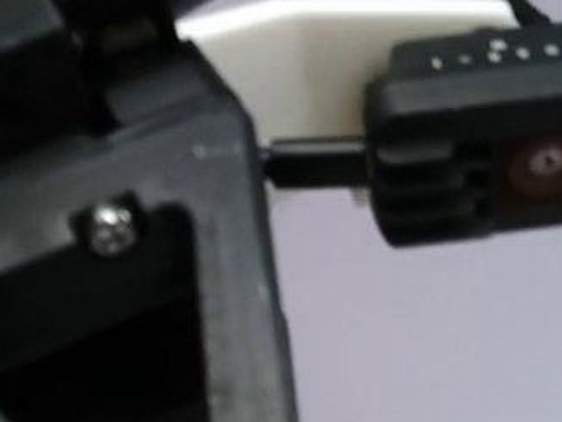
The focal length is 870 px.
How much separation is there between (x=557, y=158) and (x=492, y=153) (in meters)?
0.01

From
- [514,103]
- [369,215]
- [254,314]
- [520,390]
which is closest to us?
[254,314]

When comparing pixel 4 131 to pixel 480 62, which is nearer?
pixel 4 131

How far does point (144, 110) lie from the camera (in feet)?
0.40

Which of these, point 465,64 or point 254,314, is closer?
point 254,314

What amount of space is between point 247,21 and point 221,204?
5.1 centimetres

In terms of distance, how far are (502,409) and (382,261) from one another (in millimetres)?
183

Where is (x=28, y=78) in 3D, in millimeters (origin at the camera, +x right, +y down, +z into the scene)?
(-34, -18, 112)

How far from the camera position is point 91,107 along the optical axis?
0.12 meters

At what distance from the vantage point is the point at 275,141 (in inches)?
6.27

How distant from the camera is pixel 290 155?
0.16 meters

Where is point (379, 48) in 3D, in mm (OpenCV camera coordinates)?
(18, -29, 157)

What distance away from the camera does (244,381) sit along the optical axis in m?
0.10

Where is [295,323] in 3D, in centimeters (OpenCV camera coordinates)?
(1.4, 10.9, 85.4)

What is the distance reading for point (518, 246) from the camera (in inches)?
30.16

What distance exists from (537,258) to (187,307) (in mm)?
646

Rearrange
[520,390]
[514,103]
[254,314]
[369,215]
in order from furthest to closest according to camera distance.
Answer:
[369,215], [520,390], [514,103], [254,314]

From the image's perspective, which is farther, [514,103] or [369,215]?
[369,215]

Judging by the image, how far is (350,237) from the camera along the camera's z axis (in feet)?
2.81

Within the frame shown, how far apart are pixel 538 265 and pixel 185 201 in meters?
0.68

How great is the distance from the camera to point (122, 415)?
0.485ft

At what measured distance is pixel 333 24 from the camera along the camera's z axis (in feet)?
0.51
